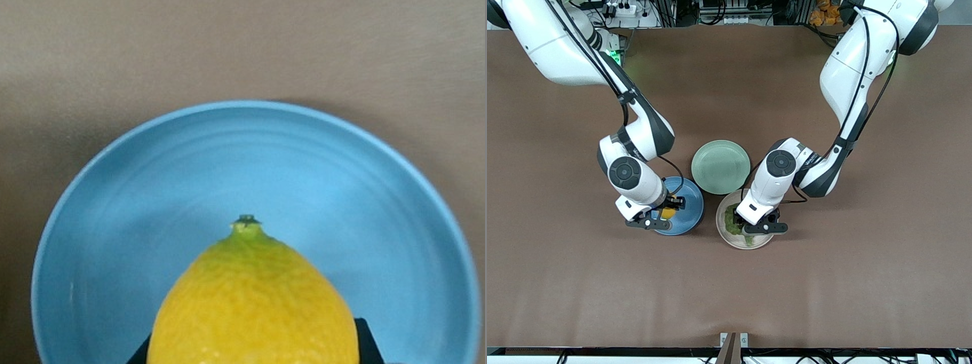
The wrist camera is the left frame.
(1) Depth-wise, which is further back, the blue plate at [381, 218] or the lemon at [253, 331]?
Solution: blue plate
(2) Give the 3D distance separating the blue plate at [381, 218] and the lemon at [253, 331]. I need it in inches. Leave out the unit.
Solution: 4.1
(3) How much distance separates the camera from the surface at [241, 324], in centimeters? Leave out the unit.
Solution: 10.4
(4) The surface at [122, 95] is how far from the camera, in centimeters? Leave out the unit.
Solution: 20.8
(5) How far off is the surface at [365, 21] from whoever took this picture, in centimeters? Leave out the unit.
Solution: 18.5
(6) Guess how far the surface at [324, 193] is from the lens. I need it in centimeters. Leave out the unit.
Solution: 19.2
